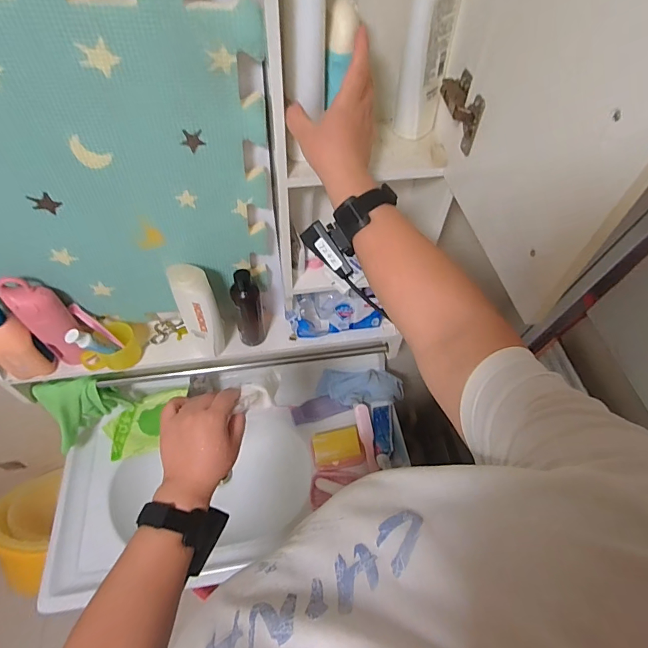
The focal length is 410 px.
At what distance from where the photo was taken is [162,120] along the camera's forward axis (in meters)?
0.491

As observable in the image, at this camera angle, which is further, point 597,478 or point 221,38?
point 221,38

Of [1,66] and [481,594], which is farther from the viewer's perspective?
[1,66]

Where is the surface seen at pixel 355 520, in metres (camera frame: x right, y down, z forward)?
(0.025, 0.153, 0.320)

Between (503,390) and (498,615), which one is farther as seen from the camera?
(503,390)

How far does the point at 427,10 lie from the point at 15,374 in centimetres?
85.4

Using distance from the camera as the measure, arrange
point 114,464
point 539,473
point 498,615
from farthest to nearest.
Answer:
point 114,464
point 539,473
point 498,615

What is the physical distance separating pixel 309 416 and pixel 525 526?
2.891 feet

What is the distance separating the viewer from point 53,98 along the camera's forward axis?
453mm

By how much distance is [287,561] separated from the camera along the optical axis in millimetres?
322

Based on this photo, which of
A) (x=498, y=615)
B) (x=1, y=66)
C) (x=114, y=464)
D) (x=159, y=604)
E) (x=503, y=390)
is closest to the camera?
(x=498, y=615)

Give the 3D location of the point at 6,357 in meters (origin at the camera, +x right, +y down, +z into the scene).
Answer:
(-0.545, 0.058, 0.708)

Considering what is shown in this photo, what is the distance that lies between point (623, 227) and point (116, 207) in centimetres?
75.3

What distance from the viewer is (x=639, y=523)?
19.8cm

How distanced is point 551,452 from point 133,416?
1022mm

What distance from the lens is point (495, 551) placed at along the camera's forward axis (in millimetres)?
225

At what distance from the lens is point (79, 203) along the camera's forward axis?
571mm

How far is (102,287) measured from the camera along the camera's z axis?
0.718 metres

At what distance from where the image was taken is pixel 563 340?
81.9 cm

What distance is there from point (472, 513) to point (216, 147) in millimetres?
497

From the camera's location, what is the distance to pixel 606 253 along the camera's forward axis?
0.663 metres

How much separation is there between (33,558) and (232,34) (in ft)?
4.694

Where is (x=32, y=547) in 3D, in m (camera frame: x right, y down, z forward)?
(-0.842, 0.644, 1.189)
